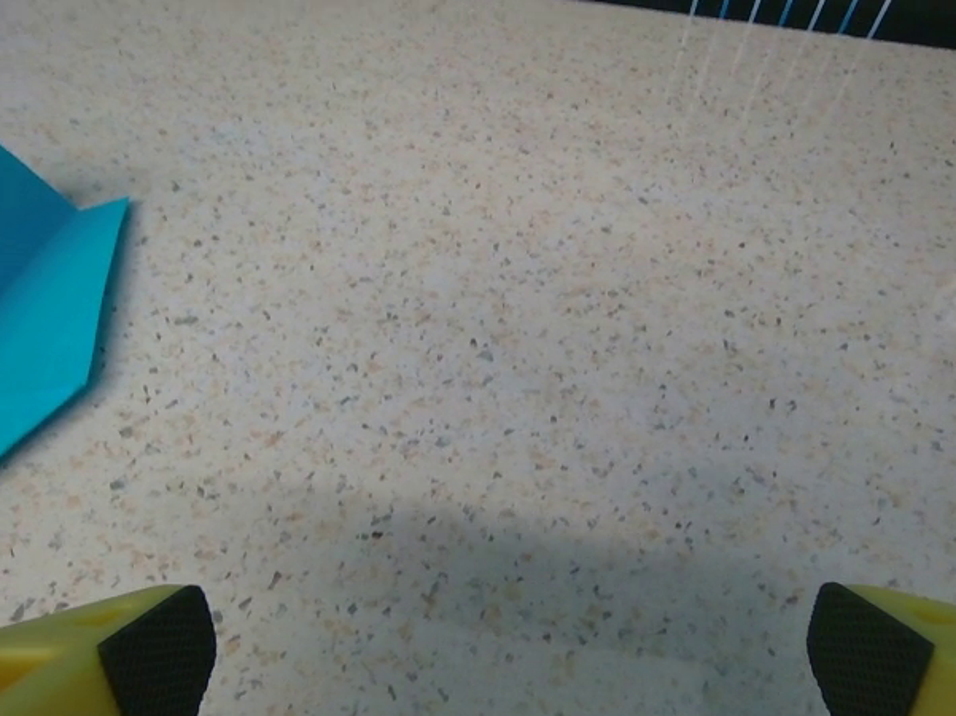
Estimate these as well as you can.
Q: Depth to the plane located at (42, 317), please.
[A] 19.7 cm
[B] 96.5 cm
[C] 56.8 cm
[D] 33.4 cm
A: A
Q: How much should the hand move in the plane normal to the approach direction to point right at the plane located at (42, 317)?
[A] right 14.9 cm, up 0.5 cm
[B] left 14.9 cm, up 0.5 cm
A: B
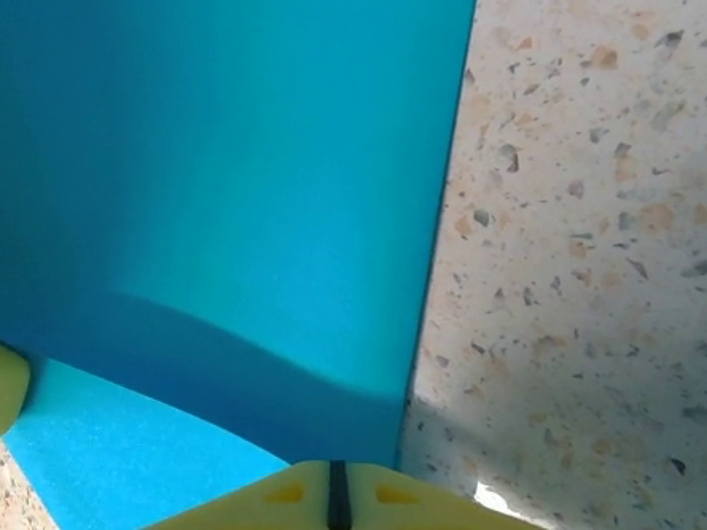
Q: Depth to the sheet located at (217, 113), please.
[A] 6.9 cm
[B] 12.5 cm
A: B
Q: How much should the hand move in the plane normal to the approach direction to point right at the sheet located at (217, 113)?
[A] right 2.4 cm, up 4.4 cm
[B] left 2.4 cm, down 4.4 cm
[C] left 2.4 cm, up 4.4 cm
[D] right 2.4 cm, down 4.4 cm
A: C
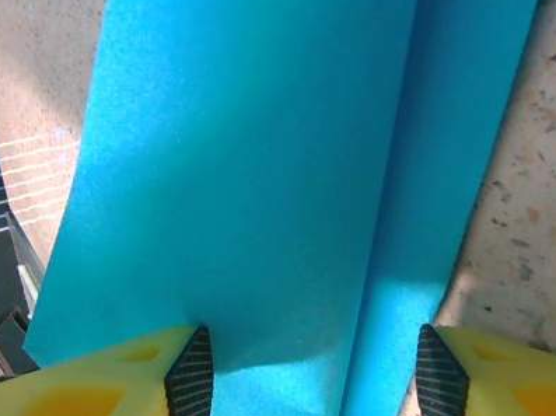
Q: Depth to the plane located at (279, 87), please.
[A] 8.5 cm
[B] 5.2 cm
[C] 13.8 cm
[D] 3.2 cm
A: A
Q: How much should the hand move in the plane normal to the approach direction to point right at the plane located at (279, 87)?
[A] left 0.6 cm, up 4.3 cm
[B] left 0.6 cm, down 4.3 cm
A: A
